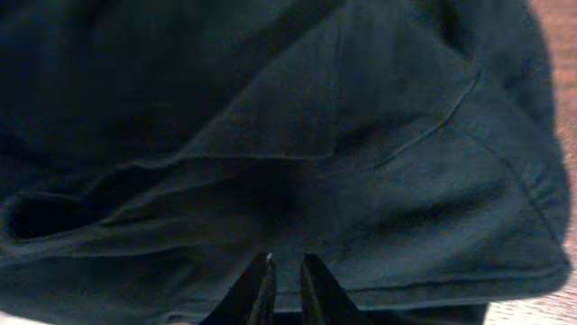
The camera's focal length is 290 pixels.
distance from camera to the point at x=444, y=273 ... 0.114 metres.
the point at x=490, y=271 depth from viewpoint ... 0.113 metres.
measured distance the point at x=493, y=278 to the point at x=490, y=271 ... 0.003 metres.
